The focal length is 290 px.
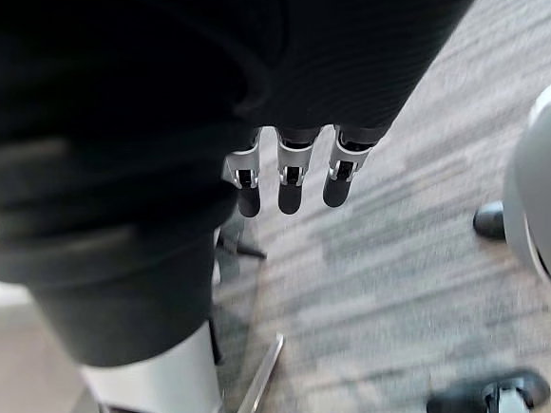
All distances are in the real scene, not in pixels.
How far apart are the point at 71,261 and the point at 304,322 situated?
67.4cm

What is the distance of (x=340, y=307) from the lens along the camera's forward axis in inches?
24.50

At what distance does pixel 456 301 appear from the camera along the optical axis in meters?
0.52

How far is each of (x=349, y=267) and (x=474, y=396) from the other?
11.98 inches

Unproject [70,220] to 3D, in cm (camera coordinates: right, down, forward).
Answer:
(-3.4, 0.2, 4.7)

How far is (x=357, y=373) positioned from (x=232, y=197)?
2.164ft

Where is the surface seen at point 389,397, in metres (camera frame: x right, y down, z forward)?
(0.230, 0.384, 0.553)

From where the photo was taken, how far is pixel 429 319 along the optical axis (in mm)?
538

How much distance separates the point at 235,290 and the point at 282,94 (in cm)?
76.1

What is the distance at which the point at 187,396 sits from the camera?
0.07 m

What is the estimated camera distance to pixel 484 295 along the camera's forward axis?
0.50 metres

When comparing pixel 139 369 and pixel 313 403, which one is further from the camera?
pixel 313 403

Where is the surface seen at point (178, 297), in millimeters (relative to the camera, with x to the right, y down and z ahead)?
(-22, 21, 64)

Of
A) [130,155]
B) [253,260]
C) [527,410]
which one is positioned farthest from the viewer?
[253,260]

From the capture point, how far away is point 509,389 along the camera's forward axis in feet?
1.47

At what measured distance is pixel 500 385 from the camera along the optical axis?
464mm

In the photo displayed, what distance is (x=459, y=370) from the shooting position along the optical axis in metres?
0.51

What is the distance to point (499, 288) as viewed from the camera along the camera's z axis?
49.4cm

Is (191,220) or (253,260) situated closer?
(191,220)

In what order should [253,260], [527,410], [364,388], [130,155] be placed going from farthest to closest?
[253,260], [364,388], [527,410], [130,155]

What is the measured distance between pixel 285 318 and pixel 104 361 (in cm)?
67.1

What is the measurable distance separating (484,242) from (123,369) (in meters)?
0.61
